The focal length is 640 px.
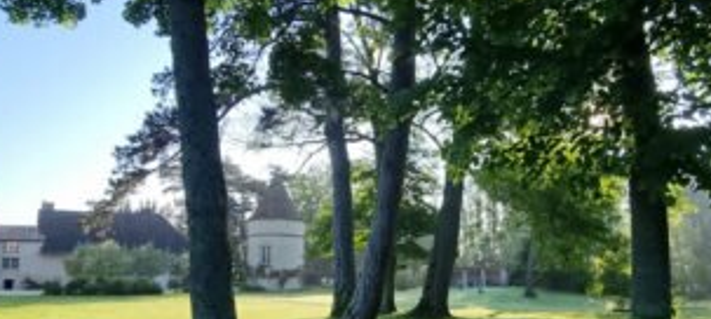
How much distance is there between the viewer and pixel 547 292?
48.0 m

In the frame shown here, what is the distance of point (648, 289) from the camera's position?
5641 mm

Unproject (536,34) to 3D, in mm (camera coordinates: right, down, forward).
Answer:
(1574, -1088, 5583)

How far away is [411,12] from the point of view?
6399mm

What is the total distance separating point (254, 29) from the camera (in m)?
10.5

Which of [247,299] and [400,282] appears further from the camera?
[400,282]

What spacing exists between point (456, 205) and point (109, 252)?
27934 mm

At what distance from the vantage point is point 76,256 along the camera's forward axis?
136 feet

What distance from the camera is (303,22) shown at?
40.7ft

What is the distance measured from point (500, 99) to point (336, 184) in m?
13.2

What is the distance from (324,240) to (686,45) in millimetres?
20288

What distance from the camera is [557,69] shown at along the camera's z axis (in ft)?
16.5

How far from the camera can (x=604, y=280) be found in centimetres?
2579

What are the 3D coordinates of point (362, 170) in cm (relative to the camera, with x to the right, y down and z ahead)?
(28, 40, 2389)

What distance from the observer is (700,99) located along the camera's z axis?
5444 mm

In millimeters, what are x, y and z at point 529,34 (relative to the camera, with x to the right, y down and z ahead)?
(1503, -1082, 5549)

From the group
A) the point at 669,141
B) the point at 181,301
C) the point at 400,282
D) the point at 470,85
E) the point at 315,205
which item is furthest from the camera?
the point at 315,205

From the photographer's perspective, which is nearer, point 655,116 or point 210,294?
point 655,116

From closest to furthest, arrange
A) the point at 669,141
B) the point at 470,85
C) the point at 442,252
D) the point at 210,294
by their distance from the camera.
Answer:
the point at 669,141
the point at 470,85
the point at 210,294
the point at 442,252

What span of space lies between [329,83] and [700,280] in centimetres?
5107

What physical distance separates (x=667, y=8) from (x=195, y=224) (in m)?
4.99

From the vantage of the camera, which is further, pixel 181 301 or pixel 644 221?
pixel 181 301

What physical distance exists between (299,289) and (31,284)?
66.6 ft
